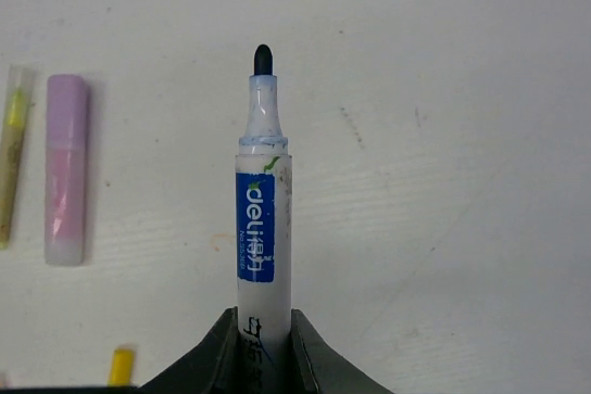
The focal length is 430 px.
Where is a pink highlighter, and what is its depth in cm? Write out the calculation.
Position in the image: (67, 90)
Edge pixels: (64, 265), (67, 75)
Size in the image = sqrt((67 - 64)^2 + (265 - 75)^2) = 190 px
Physical size: about 11.7 cm
Distance from the camera = focal length * physical size / size in the image = 430 * 11.7 / 190 = 26.5 cm
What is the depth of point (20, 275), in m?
0.281
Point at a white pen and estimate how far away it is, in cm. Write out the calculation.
Position in the image: (263, 161)
Edge pixels: (237, 273), (290, 273)
Size in the image = 290 - 237 = 53 px
Physical size: about 1.4 cm
Distance from the camera = focal length * physical size / size in the image = 430 * 1.4 / 53 = 11.4 cm
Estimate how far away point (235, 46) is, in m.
0.259
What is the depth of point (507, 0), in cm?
24.0
